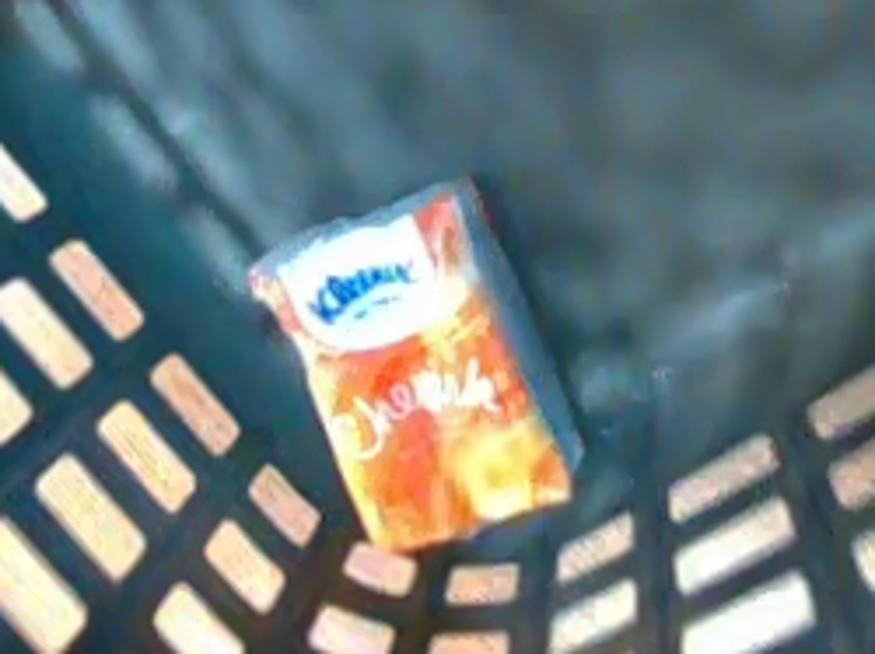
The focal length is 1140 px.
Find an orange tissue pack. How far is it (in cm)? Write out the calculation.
Position in the image: (411, 361)
Edge pixels: (354, 220), (489, 527)
Size in pixels = sqrt((489 - 354)**2 + (527 - 220)**2) = 335 px
Physical size ~ 7.6 cm
Distance from the camera = focal length * physical size / size in pixels = 1140 * 7.6 / 335 = 25.9 cm
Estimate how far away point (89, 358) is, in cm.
24.9
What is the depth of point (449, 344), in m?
0.248
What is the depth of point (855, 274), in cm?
25.2
